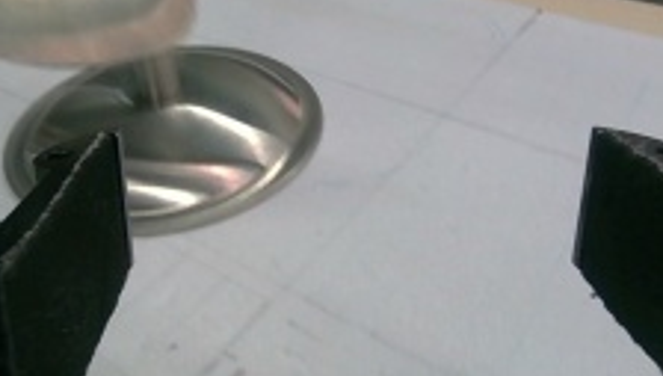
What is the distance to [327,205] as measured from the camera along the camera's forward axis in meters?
0.26

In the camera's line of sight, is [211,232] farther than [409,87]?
No

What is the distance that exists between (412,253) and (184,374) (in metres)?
0.09

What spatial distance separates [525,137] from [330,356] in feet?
0.47

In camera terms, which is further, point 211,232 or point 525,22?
point 525,22

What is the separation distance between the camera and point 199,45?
0.36 meters

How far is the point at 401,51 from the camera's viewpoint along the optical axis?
35.1cm

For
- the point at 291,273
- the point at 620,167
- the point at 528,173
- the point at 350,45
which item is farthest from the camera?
the point at 350,45

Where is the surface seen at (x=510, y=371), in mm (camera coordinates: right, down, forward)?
(54, 55, 202)

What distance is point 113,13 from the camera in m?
0.23

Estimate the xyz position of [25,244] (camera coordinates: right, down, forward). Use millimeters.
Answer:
(-34, 6, 70)

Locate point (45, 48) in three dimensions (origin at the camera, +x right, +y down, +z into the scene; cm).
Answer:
(-10.5, -5.1, 22.6)

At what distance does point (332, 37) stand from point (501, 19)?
0.10m

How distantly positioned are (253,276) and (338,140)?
87mm

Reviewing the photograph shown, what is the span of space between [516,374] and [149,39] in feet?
0.57

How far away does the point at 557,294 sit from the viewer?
0.23 m

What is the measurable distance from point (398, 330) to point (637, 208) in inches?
5.13

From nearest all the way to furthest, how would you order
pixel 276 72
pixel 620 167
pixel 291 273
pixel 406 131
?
pixel 620 167, pixel 291 273, pixel 406 131, pixel 276 72

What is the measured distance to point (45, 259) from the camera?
0.07 meters

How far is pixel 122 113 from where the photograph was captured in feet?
0.95

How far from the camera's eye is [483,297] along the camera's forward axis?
8.81 inches

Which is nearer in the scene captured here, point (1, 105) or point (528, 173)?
point (528, 173)

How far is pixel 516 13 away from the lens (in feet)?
1.26
